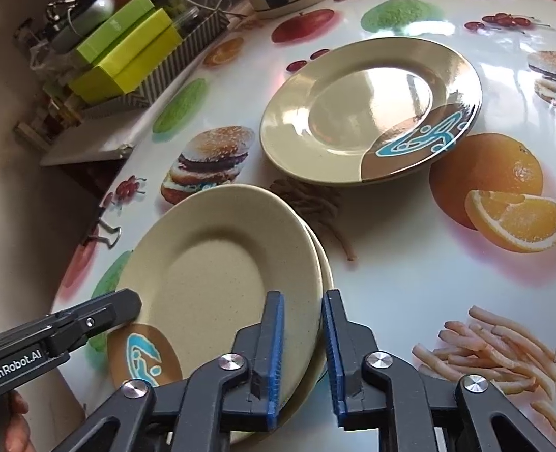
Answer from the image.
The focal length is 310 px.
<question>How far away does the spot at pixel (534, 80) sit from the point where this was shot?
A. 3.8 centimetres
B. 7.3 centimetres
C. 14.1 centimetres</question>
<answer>C</answer>
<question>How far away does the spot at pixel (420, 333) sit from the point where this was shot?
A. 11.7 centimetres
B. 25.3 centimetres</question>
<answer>A</answer>
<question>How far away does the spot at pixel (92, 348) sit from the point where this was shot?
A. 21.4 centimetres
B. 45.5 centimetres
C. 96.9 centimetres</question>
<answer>A</answer>
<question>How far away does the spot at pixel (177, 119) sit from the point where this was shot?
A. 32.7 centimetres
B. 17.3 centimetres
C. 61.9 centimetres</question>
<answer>A</answer>
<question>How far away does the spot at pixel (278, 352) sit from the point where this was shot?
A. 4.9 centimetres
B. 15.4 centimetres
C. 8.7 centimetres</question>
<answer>C</answer>
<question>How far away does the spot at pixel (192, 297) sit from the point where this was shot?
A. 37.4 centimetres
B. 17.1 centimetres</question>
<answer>B</answer>
